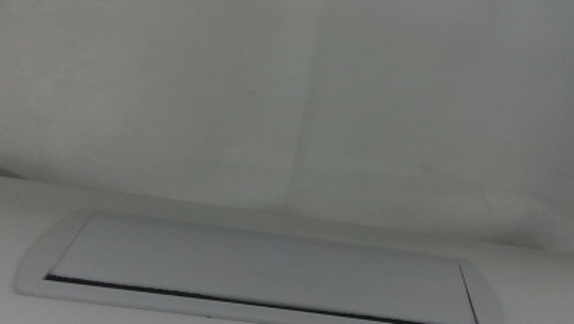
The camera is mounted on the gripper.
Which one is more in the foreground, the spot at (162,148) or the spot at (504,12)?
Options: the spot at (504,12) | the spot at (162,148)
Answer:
the spot at (504,12)
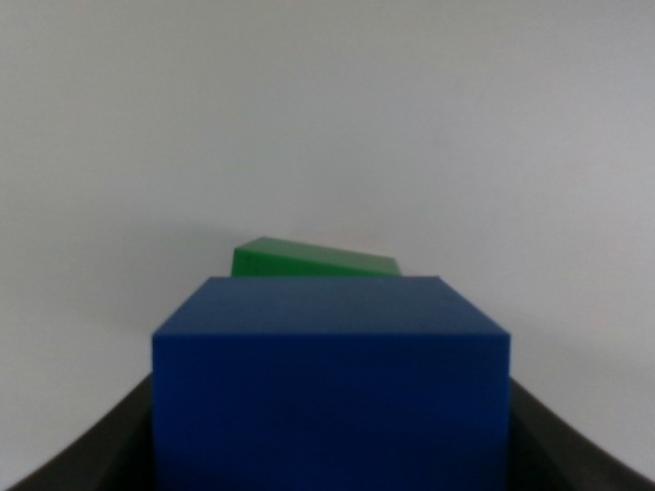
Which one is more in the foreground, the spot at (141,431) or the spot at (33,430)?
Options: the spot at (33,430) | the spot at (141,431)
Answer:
the spot at (141,431)
